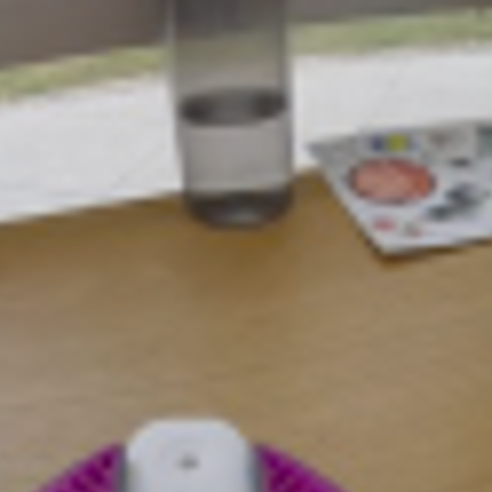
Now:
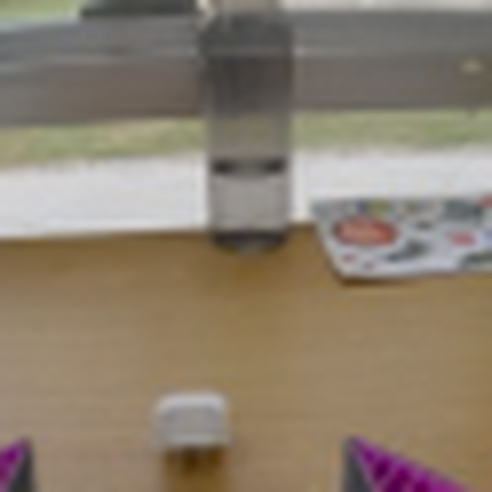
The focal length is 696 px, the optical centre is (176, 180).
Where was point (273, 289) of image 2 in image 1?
[294, 283]
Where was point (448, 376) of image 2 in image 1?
out of view
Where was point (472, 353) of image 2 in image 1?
out of view
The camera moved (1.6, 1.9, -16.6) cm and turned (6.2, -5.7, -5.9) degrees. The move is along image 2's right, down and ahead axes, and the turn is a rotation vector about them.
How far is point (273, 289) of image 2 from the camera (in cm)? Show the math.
In image 1: (294, 283)
Lens distortion: small
With the camera's turn undone = (294, 283) rotated by (-6.2, 5.7, 5.9) degrees = (354, 381)
Disparity in y = 381 - 289 = 92 px
Pixels from centre = 381 - 180 = 201 px
Depth = (focal length * move down - pixels from centre * move ahead) / disparity = (696 * 1.9 - 201 * (-16.6)) / 92 = (1322.4 - (-3336.6)) / 92 = 4659 / 92 = 50.6 cm
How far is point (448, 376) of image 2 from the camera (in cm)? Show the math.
In image 1: out of view, so can't triangulate
Estimated depth ~ 38.8 cm
